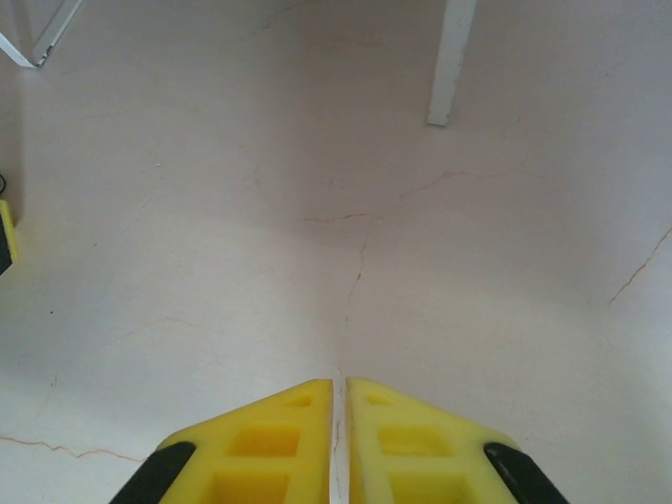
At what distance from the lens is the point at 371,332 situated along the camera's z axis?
20.4cm

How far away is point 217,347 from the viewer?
0.684ft

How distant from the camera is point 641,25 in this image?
9.90 inches

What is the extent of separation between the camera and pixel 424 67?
0.256 m

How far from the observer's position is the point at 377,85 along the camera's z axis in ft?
0.836

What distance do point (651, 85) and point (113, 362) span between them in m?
0.335

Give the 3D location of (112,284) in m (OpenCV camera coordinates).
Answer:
(-0.122, 0.018, 0.226)

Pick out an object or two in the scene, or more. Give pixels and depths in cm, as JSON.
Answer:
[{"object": "white shelf leg", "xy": [449, 63], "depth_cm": 19.3}, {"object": "bare table", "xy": [210, 210], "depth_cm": 23.6}]

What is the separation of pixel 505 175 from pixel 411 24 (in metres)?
0.124

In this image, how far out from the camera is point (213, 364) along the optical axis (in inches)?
8.10

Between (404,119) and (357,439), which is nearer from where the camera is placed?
(357,439)

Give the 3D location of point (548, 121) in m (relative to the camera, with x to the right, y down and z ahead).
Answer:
(0.123, -0.075, 0.235)

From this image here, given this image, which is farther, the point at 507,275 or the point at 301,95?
the point at 301,95

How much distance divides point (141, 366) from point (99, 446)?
1.59 inches

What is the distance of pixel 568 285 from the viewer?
20.2 centimetres

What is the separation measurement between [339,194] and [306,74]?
0.090 metres

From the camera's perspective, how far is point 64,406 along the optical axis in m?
0.206
